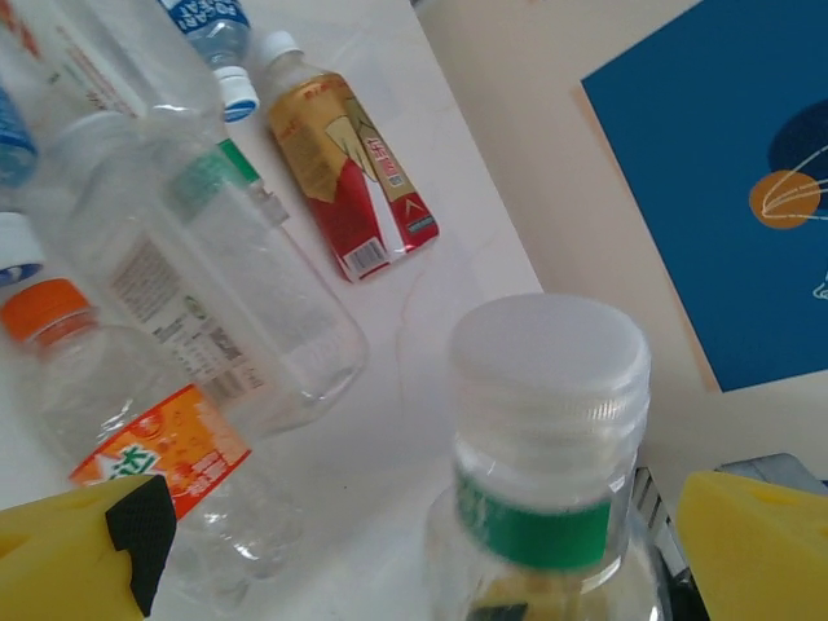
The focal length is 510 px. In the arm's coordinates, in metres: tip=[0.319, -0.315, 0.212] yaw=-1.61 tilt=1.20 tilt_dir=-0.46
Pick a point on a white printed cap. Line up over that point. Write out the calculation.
White printed cap: at (21, 252)
Where the gripper would land: (80, 571)
Offset right in the picture ≈ -0.068 m
Offset up in the picture ≈ 0.102 m
Picture right, in the arm's axes = (cos(yaw), sin(yaw)) = (cos(-1.61), sin(-1.61)) = (-0.039, -0.999)
Picture up, in the arm's axes = (-sin(yaw), cos(yaw)) = (0.999, -0.039)
Move = offset right × picture right + offset up × picture up = -0.068 × (-0.039, -0.999) + 0.102 × (0.999, -0.039) = (0.105, 0.064) m
Target = tip + move = (0.319, -0.315) + (0.105, 0.064) = (0.424, -0.251) m
Distance to move = √(0.105² + 0.064²) = 0.123 m
Already lined up (within 0.02 m)? 0.123 ≥ 0.02, so no
